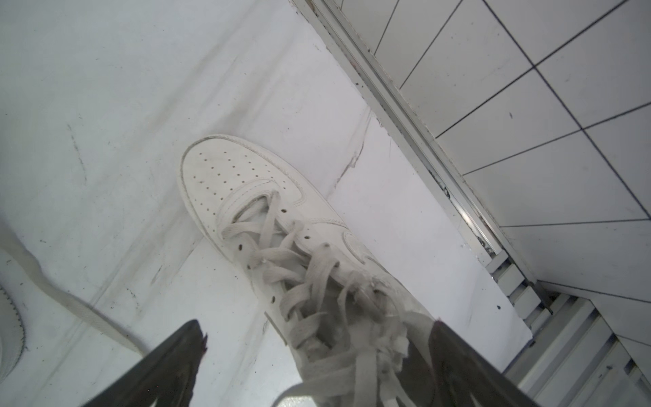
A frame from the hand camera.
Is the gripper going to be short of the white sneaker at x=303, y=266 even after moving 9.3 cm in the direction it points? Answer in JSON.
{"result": false}
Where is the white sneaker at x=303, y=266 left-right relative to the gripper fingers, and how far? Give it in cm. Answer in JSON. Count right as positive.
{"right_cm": -0.9}
